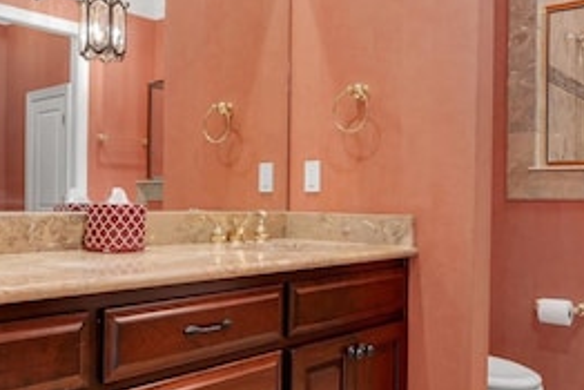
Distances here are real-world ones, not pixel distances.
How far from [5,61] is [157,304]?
0.85 m

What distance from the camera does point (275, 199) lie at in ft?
7.72

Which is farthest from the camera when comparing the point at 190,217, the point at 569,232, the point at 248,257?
the point at 569,232

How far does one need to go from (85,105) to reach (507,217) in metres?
1.93

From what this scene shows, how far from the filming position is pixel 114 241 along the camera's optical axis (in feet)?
5.81

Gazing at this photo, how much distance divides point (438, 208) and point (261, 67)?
0.87 m

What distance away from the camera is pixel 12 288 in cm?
103

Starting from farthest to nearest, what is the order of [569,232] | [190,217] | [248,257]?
[569,232], [190,217], [248,257]

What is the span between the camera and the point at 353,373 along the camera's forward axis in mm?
1771

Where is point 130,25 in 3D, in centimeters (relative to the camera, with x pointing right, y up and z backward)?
(-50, 53, -197)

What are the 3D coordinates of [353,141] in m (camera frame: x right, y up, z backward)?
(0.22, 0.19, -2.19)

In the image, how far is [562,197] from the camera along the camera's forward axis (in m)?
2.67

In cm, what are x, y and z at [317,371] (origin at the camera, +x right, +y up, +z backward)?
(7, -47, -166)

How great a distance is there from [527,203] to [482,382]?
112 cm

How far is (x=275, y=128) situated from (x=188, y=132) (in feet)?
1.20

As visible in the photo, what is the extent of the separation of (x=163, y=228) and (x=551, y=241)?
1.72 meters

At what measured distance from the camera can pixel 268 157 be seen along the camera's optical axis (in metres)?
2.35

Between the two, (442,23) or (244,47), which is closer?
(442,23)

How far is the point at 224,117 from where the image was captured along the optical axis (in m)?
2.26

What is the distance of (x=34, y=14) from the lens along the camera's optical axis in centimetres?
174

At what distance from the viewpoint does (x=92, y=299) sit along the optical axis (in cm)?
117

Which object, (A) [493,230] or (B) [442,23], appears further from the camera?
(A) [493,230]

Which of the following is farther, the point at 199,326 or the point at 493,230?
the point at 493,230
